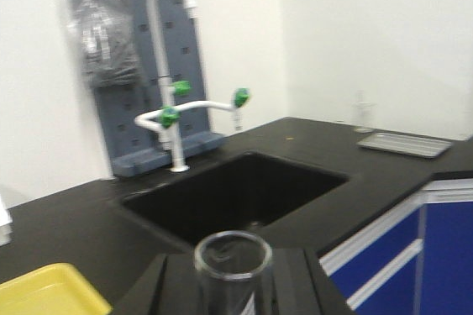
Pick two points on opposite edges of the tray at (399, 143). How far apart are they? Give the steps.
Physical size ≈ 24.4 cm
Endpoints: (364, 138), (443, 150)
Size in pixels = √((443 − 364)² + (150 − 138)²) = 80 px
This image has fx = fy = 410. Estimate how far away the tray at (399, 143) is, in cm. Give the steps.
Distance from the camera = focal length × physical size / size in pixels = 410 × 24.4 / 80 = 125.0 cm
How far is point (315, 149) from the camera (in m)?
1.34
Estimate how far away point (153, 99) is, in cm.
131.2
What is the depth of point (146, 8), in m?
1.22
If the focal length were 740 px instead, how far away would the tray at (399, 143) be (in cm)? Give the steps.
Distance from the camera = focal length × physical size / size in pixels = 740 × 24.4 / 80 = 225.7 cm
